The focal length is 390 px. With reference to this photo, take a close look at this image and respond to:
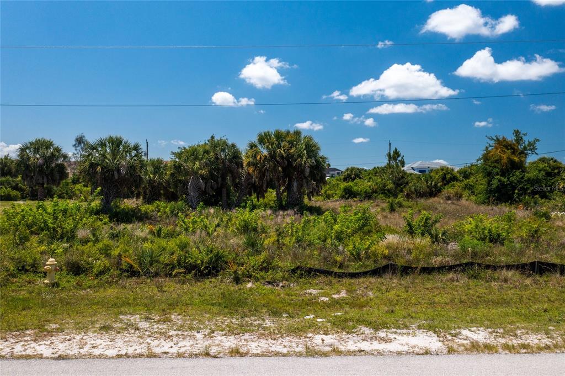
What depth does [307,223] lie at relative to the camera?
14.7 metres

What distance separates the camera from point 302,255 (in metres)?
11.1

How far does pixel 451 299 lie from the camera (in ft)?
26.9

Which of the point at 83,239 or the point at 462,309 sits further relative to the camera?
the point at 83,239

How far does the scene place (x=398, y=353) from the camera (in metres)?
5.24

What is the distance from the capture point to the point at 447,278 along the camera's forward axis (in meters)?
9.54

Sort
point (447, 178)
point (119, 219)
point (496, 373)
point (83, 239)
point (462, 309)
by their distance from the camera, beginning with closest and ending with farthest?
point (496, 373)
point (462, 309)
point (83, 239)
point (119, 219)
point (447, 178)

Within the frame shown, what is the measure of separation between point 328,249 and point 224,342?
6.21 meters

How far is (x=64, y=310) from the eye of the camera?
727 centimetres

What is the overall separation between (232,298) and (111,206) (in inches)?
609

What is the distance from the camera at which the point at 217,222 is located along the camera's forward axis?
15.9 meters

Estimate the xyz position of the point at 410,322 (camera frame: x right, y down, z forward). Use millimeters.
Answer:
(2179, 2277, 6680)

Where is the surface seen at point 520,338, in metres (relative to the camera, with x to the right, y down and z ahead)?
(3.51, 2.22, 5.81)

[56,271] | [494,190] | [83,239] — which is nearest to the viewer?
[56,271]

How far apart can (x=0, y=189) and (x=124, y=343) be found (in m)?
42.1

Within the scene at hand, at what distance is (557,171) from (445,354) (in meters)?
39.2

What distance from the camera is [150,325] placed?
6426mm

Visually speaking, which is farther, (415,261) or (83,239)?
(83,239)

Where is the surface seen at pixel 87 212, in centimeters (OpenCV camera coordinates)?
(-880, 112, 1775)

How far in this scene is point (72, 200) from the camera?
40.4 meters

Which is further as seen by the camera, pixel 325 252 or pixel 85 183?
pixel 85 183

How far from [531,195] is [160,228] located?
29.2 meters

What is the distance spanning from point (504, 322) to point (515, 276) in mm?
3495
